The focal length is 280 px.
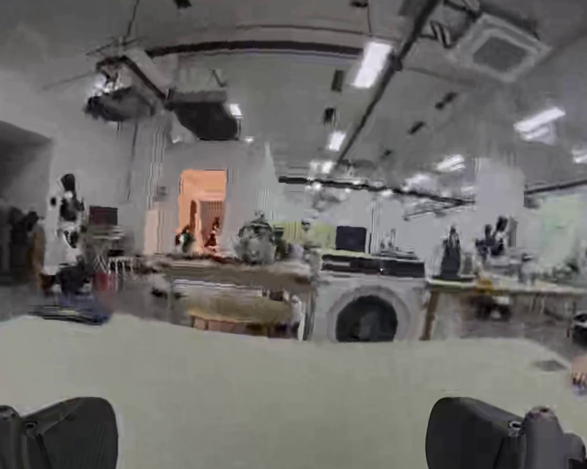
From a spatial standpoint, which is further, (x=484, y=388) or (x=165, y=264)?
(x=165, y=264)

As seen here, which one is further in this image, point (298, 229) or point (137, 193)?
point (298, 229)

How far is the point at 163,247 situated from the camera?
622.1cm

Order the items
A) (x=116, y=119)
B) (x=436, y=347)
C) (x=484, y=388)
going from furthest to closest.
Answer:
(x=116, y=119) > (x=436, y=347) > (x=484, y=388)

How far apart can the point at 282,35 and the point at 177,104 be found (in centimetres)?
239.6

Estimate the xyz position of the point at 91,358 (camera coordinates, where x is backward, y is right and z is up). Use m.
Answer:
(-0.533, -0.492, -0.296)

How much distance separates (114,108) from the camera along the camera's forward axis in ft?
15.756

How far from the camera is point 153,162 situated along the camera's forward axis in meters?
5.626

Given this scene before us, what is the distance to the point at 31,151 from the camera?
3446 millimetres

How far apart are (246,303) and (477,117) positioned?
7.531 meters

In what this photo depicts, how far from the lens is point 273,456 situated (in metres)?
0.352

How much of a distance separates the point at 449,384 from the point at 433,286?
0.937 metres

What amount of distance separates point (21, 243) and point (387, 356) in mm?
4905

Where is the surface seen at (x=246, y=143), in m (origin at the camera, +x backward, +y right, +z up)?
(-6.464, -1.080, 2.150)

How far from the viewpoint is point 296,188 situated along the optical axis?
7822 mm

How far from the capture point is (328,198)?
7860mm

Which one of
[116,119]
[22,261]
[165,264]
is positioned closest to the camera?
[165,264]

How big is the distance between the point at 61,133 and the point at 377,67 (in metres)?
5.211

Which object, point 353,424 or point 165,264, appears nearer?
point 353,424

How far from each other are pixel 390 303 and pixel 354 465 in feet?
3.907

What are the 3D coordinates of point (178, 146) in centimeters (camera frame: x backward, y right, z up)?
(-634.9, -272.7, 217.3)

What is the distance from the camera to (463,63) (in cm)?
284.6

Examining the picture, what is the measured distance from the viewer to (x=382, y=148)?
25.861 feet
